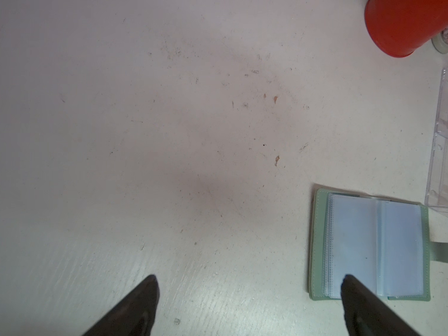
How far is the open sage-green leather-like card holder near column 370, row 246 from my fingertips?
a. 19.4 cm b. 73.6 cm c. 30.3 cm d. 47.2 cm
a
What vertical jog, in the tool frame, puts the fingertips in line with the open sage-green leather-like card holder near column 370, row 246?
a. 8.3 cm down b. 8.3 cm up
a
